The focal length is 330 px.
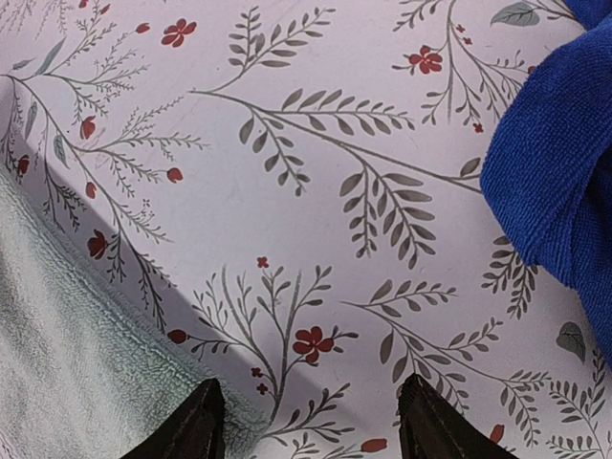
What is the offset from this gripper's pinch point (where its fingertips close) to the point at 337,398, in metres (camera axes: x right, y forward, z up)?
(0.009, 0.011, -0.008)

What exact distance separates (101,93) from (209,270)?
0.332ft

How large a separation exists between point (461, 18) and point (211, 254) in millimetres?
141

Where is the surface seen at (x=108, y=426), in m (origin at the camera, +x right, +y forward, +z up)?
(-0.082, 0.100, -0.082)

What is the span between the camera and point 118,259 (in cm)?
11.6

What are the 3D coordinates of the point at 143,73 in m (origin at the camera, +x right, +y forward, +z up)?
(-0.073, 0.122, 0.069)

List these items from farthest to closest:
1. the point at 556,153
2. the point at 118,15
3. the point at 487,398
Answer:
the point at 118,15
the point at 487,398
the point at 556,153

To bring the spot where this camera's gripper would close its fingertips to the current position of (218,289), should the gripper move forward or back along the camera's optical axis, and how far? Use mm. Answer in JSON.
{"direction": "forward", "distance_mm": 18}

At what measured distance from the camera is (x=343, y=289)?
0.107 m

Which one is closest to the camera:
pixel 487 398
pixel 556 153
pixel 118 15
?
pixel 556 153

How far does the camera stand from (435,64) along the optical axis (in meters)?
0.109

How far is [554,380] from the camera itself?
0.095 m

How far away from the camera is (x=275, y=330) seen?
108 mm

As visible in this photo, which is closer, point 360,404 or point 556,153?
point 556,153

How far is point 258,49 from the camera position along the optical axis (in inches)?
4.59

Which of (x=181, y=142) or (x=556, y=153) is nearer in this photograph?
(x=556, y=153)

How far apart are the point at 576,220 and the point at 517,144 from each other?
0.101ft

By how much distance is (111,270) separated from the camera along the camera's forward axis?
11.6cm

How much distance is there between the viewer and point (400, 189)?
4.22 inches

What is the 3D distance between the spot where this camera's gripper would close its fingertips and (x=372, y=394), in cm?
2.4

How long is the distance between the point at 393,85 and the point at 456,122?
2.7cm

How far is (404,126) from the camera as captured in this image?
0.356 feet

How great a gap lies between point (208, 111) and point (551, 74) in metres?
0.120

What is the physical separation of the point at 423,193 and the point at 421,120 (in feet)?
0.089

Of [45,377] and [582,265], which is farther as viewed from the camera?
[45,377]

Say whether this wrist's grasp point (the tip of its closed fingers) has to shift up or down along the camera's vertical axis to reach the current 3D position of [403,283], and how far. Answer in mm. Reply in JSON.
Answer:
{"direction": "up", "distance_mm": 34}

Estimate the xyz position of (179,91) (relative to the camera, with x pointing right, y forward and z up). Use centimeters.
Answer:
(-5.3, 11.9, 5.6)
